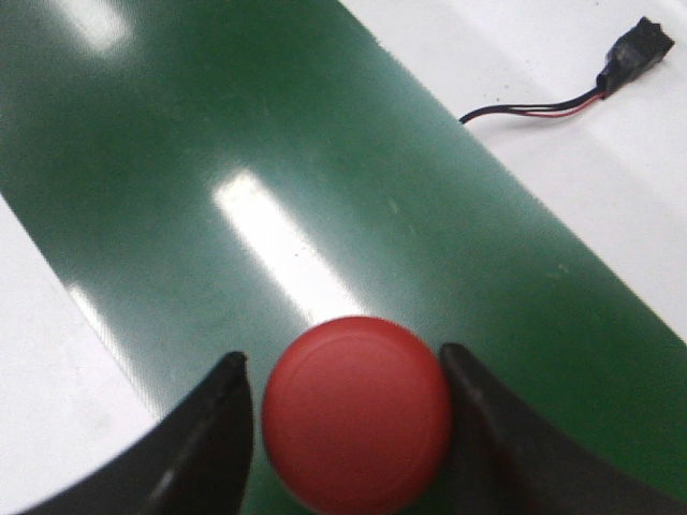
- How far does the surface at (658, 432) sit from the surface at (463, 471)? [cm] No need to be exact.
- 11 centimetres
- Next: the surface at (189, 372) or the surface at (463, 471), which is closer to the camera?
- the surface at (463, 471)
- How far away does the surface at (656, 174) sit from the point where this was shot? [cm] No need to be exact.
- 26 centimetres
- Please report the distance between the lens and the surface at (658, 432). [cm] No need to be exact.
- 17 centimetres
- How far from the surface at (189, 372) is the surface at (422, 363)? [cm] No need to be exact.
- 10 centimetres
